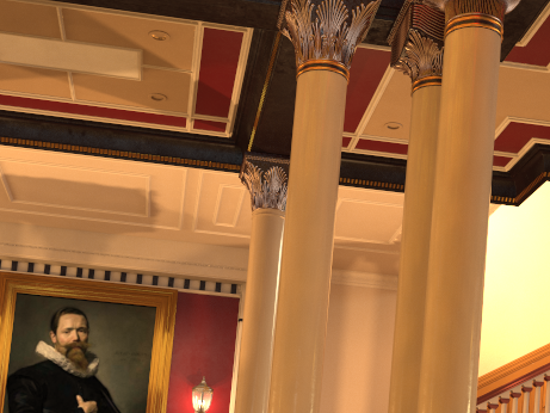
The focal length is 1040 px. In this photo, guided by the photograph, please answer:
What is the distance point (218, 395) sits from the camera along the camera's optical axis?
14.8 meters

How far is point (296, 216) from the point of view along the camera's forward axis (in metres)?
7.21

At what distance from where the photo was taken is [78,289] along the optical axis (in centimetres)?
1498

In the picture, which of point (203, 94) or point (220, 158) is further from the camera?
point (220, 158)

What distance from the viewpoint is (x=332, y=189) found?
730cm

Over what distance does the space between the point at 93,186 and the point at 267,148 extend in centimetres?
348

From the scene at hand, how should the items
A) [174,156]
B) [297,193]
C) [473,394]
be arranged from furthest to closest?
[174,156], [297,193], [473,394]

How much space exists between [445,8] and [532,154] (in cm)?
404

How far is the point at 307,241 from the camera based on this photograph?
23.4 ft

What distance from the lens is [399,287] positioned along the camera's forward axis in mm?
7248

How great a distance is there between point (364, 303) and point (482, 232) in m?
9.39

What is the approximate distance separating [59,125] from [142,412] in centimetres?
516

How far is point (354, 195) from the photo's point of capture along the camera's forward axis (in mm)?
12692

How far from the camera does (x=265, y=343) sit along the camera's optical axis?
1011cm

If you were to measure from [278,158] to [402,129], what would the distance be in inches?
48.6

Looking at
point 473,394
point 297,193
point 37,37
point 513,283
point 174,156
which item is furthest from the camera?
point 513,283

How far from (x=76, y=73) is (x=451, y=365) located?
5.23m

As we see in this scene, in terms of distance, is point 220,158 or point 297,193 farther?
point 220,158

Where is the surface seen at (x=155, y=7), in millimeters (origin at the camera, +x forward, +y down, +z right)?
(8106, -1393, -890)

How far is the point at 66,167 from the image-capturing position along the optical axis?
12.5 meters

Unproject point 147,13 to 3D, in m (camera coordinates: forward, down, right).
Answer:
(8.20, -1.37, -0.96)

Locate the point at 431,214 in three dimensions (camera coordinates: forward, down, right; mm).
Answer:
(7281, 61, 1068)
